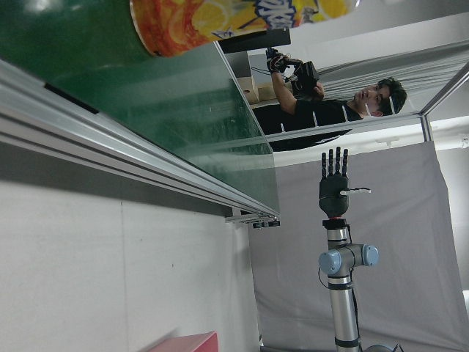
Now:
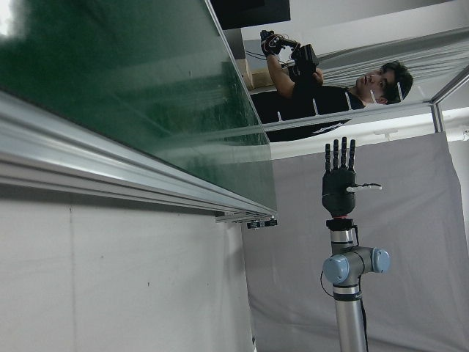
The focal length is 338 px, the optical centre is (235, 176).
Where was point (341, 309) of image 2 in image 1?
[335, 297]
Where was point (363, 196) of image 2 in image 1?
[359, 199]
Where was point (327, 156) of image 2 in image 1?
[323, 164]
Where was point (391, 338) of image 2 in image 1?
[385, 329]
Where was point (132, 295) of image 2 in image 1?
[161, 272]
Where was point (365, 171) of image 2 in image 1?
[361, 177]
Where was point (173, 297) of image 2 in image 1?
[191, 279]
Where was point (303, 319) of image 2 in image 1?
[304, 312]
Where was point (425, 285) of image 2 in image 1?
[416, 281]
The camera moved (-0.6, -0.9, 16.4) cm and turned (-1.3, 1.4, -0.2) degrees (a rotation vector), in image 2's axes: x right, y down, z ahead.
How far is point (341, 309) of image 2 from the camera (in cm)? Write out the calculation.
Same point in image 1: (335, 297)
Lens distortion: small
With the camera's turn undone = (335, 297) rotated by (1.3, -1.4, 0.2) degrees = (325, 288)
Parallax in y = 288 - 309 = -21 px
Pixels from centre = 288 - 176 = 112 px
Depth = (focal length * move down - pixels from centre * move ahead) / parallax = (338 * (-0.9) - 112 * 16.4) / (-21) = (-304.2 - 1836.8) / (-21) = -2141 / (-21) = 102.0 cm
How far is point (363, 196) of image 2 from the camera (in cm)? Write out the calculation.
Same point in image 1: (359, 199)
Lens distortion: small
With the camera's turn undone = (359, 199) rotated by (1.3, -1.4, 0.2) degrees = (349, 192)
Parallax in x = 349 - 363 = -14 px
Pixels from centre = 349 - 235 = 114 px
Depth = (focal length * move right - pixels from centre * move ahead) / parallax = (338 * (-0.6) - 114 * 16.4) / (-14) = (-202.8 - 1869.6) / (-14) = -2072.4 / (-14) = 148.0 cm
